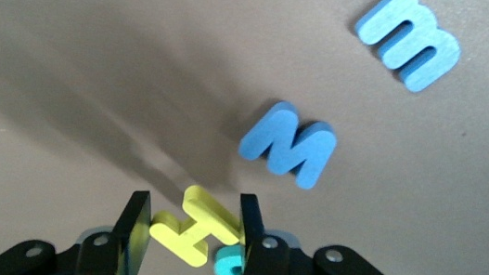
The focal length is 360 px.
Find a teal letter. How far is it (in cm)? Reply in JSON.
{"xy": [228, 267], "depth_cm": 19.2}
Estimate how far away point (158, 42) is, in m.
0.156
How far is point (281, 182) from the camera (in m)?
0.175
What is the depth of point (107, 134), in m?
0.178
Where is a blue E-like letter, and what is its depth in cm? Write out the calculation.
Position in the image: (407, 39)
Endpoints: (376, 4), (442, 74)
Apparent size = sqrt((442 - 376)^2 + (74 - 4)^2) = 96 px
Real size: about 3.8 cm
Depth = focal length * real size / apparent size = 360 * 3.8 / 96 = 14.2 cm
